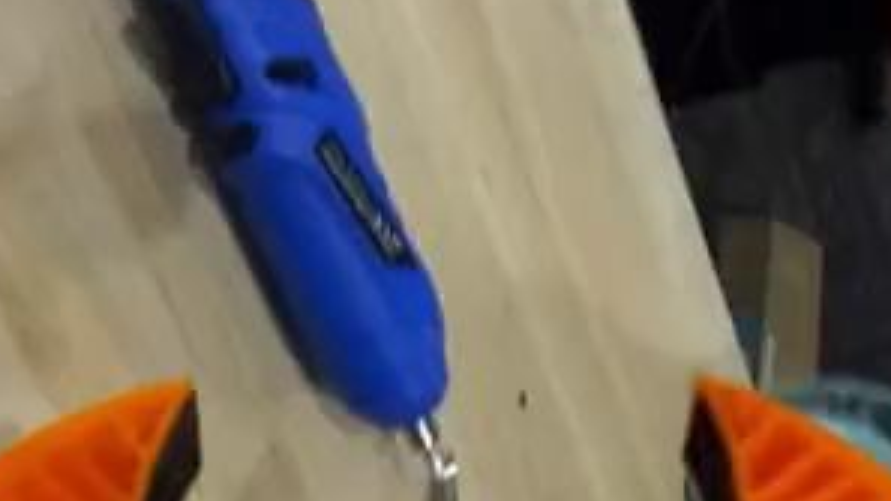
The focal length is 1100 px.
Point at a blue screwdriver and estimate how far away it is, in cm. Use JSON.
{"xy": [292, 139], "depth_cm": 18.6}
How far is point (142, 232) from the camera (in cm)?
19.0
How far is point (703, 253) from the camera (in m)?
0.293
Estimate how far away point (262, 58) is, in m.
0.178
